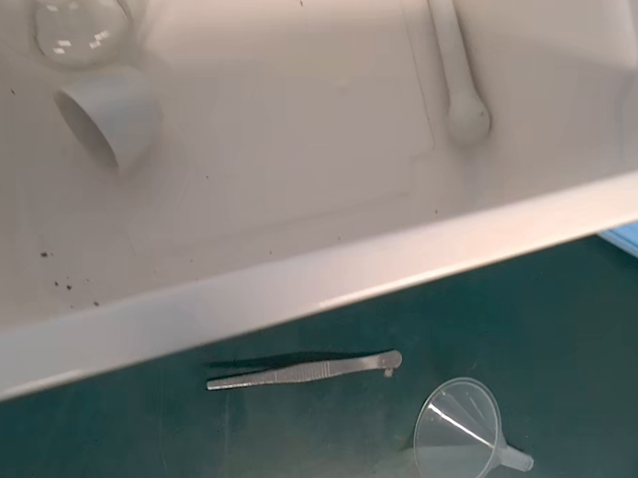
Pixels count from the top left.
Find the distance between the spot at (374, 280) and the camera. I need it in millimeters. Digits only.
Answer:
119
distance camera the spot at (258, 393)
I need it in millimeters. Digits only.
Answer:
273
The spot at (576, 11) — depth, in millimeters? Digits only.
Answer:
251
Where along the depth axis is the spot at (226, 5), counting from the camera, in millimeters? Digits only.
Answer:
301
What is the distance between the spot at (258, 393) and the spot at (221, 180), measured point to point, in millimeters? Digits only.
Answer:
118
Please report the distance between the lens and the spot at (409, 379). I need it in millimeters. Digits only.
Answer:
289
